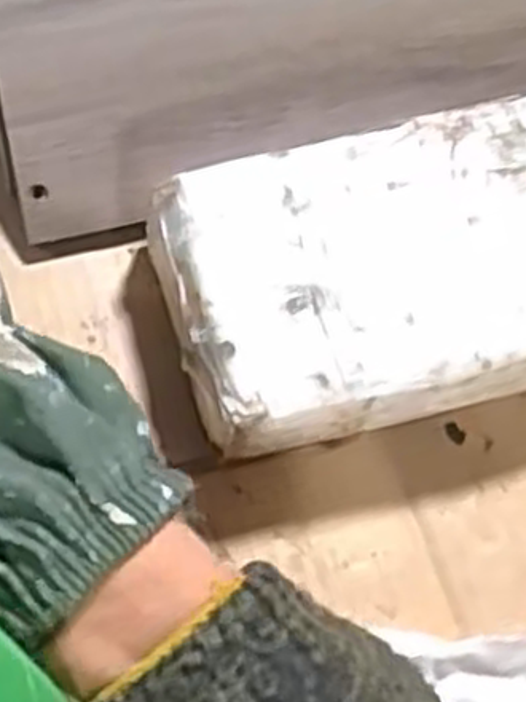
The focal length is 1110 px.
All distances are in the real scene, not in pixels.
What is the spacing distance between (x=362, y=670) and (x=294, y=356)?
12.4 centimetres

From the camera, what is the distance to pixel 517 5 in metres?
0.49

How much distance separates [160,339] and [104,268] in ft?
0.13

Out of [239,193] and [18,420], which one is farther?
[239,193]

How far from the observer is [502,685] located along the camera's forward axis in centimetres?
42.8

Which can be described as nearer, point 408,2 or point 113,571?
point 113,571

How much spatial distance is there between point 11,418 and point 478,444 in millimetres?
222

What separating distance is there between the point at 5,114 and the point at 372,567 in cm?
22.8

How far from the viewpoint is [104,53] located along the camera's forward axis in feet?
1.45

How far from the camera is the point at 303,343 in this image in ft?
1.32

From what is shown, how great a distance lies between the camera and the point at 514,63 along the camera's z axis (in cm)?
49.3

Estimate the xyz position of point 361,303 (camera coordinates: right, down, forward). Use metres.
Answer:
(0.035, -0.017, 0.409)

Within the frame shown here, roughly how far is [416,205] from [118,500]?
6.94 inches

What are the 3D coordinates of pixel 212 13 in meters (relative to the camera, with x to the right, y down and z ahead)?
(-0.020, -0.140, 0.453)

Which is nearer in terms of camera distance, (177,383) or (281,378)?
(281,378)

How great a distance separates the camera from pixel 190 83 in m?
0.46

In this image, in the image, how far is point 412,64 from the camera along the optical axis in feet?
1.58

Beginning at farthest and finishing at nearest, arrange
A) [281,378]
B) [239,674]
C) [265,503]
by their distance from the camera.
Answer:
[265,503], [281,378], [239,674]

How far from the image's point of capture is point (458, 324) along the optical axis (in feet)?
1.36

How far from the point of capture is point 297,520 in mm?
441

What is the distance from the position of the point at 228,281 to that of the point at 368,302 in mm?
51

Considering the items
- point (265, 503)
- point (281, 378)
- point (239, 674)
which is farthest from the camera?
point (265, 503)

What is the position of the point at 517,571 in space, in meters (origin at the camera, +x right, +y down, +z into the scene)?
(0.096, 0.083, 0.448)
